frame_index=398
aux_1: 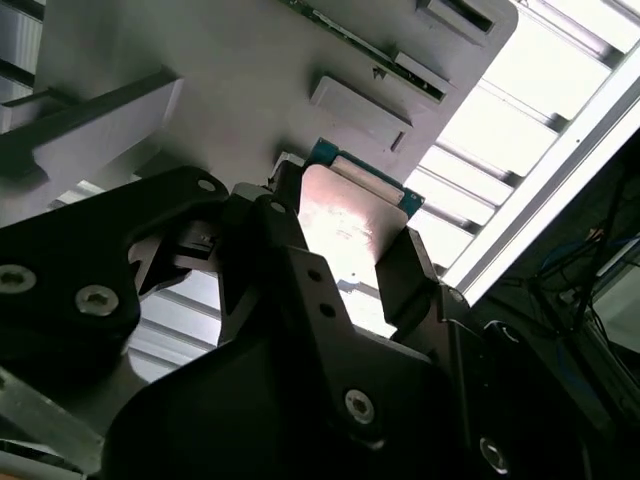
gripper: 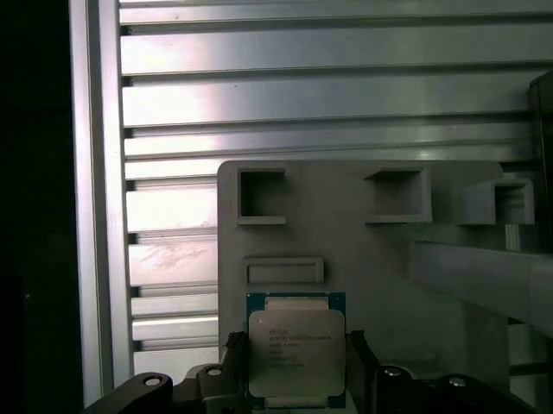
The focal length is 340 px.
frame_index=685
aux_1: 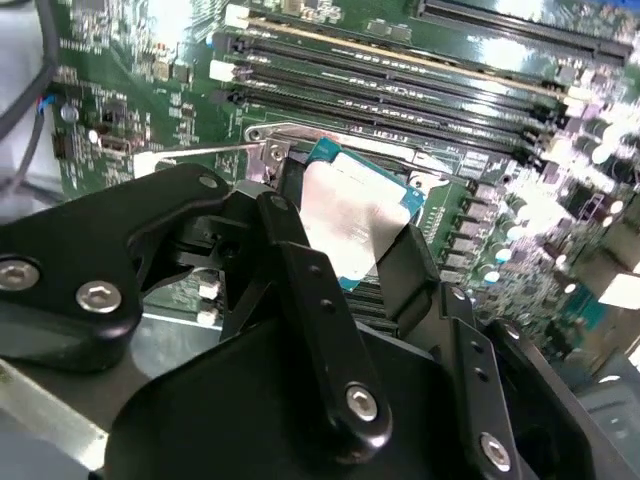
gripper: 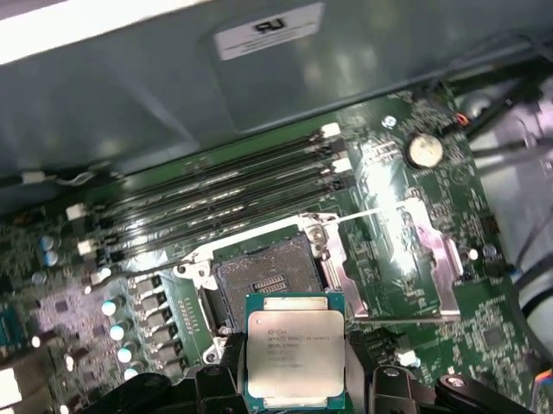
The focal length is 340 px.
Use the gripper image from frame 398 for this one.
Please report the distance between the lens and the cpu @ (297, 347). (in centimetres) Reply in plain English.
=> I'd say 14.9 centimeters.
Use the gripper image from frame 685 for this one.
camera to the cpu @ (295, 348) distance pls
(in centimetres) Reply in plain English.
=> It's roughly 15.1 centimeters from the lens.
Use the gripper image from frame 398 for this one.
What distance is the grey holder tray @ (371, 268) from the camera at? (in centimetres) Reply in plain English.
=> The depth is 25.3 centimeters.
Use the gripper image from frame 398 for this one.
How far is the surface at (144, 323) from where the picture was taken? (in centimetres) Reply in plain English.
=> Around 25.3 centimeters.
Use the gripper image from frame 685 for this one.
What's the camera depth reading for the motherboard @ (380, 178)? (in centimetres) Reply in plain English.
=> Looks like 20.8 centimeters.
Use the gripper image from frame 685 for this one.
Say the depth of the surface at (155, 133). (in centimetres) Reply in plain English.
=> Depth: 15.6 centimeters.
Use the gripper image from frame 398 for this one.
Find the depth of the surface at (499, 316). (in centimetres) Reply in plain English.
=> Maybe 25.7 centimeters.
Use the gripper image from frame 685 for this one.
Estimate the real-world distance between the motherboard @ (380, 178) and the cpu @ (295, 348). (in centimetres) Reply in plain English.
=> Just about 11.3 centimeters.
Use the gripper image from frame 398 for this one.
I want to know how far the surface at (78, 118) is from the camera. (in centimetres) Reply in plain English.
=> 25.5 centimeters or so.
